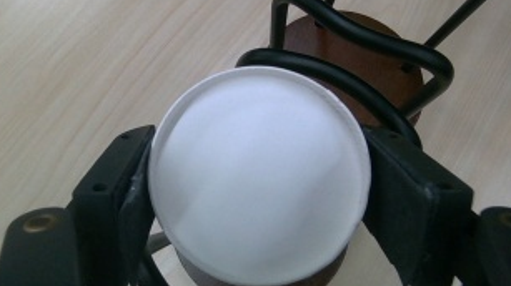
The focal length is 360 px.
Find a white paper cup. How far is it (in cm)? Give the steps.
Location: (258, 165)
Edge pixels: (148, 177), (368, 177)
Size in pixels = 368 − 148 = 220 px
Actual size ≈ 5.1 cm
Depth = focal length × actual size ÷ size in pixels = 360 × 5.1 ÷ 220 = 8.3 cm
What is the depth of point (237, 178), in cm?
8.5
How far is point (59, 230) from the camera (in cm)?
6.4
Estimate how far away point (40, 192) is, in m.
0.239
